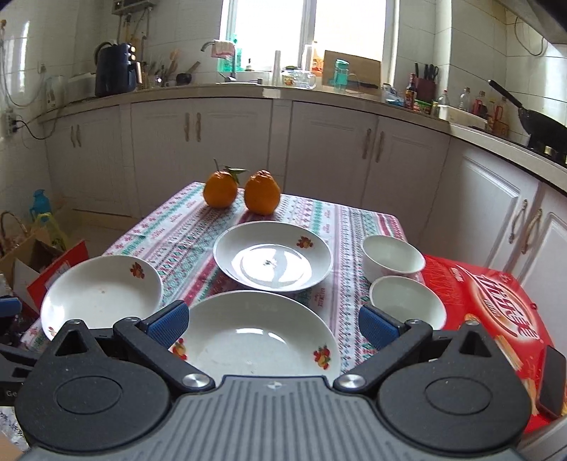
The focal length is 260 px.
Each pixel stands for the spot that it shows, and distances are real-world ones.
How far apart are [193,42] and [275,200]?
1497mm

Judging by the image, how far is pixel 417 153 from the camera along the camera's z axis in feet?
3.404

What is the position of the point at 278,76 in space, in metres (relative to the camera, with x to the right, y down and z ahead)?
(0.023, -0.968, 1.313)

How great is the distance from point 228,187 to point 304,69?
1.181m

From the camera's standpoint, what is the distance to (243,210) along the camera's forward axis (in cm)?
58.4

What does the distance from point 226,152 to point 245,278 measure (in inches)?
37.13

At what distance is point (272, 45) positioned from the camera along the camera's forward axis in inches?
52.98

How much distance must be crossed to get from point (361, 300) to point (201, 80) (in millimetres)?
1643

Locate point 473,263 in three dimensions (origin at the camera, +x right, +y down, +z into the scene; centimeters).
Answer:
(72.5, 7.3, 75.7)

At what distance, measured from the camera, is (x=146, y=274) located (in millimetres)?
340

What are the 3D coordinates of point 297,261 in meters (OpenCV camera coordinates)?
(0.038, 0.030, 0.434)

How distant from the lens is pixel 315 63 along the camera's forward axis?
1279 millimetres

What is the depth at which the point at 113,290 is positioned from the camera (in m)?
0.327

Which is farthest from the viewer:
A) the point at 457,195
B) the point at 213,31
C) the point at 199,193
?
the point at 213,31

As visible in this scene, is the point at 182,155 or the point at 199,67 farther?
the point at 199,67

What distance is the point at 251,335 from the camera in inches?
11.65

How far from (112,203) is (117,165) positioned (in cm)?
26.2

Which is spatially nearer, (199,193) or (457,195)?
(199,193)

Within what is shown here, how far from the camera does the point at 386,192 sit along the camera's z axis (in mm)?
1164

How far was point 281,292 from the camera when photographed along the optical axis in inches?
13.06

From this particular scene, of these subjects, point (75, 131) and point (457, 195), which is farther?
point (75, 131)

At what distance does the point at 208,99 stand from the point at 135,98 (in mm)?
401

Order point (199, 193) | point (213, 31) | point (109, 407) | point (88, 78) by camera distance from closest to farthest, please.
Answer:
point (109, 407) < point (199, 193) < point (88, 78) < point (213, 31)
